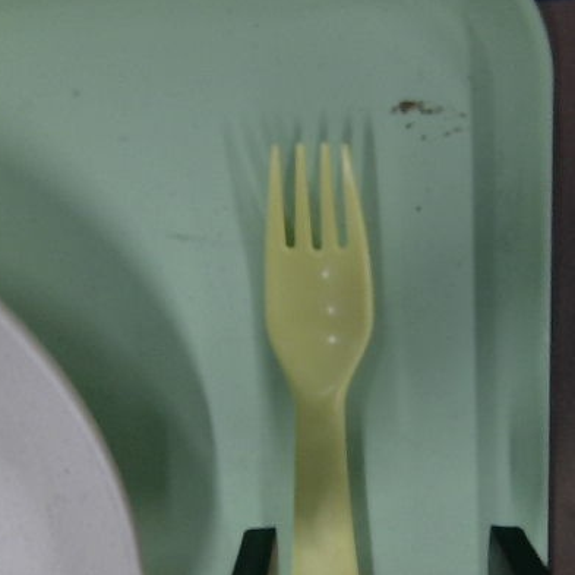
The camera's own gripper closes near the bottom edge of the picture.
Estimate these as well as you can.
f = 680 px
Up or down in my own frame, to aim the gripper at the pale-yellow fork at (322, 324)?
In the end effector's frame, the vertical direction toward the pale-yellow fork at (322, 324) is up.
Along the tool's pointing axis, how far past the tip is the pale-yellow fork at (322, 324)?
The remaining forward travel before the fingers are even with the pale-yellow fork at (322, 324) is 0.8 centimeters.
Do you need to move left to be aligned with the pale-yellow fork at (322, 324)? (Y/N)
Y
